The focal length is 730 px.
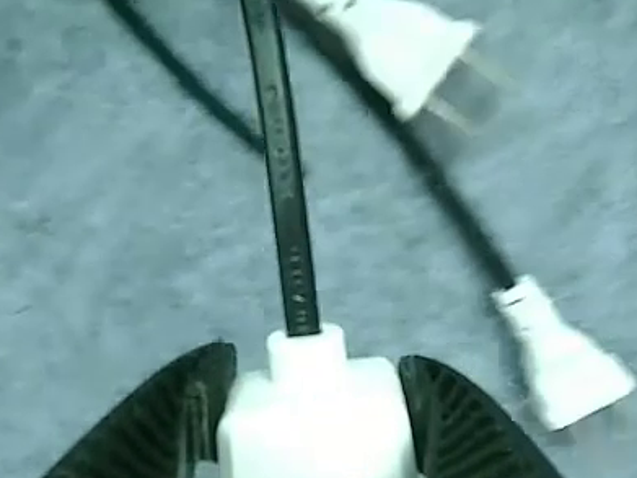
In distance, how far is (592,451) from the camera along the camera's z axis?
0.206m

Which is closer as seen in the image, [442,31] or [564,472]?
[442,31]

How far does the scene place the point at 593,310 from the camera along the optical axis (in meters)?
0.192

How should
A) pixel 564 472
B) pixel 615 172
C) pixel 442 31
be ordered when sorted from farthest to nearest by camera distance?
pixel 564 472
pixel 615 172
pixel 442 31

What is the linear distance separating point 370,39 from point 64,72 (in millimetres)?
73

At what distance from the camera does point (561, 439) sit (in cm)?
20.5

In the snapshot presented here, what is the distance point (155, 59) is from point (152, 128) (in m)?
0.016

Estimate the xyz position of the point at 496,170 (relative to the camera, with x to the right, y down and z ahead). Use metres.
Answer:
(0.044, -0.017, 0.181)

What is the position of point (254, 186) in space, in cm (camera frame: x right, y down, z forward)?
(-1.6, -1.3, 18.3)

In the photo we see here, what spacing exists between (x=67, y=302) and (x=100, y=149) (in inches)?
1.70

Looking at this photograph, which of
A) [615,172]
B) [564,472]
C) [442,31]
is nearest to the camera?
[442,31]

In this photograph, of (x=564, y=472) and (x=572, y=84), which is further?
(x=564, y=472)

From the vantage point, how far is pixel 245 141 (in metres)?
0.180

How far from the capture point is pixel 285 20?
17.0cm

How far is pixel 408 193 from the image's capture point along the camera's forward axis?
7.21 inches

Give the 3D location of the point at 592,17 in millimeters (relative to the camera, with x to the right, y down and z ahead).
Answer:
(63, -51, 168)

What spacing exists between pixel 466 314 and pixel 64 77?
4.58 inches

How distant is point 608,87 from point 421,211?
53 millimetres

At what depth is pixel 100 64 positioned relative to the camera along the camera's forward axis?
17.4 cm

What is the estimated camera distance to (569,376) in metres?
0.191

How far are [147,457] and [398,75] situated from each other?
9.8cm

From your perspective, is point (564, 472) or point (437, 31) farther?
point (564, 472)

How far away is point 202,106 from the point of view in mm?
177
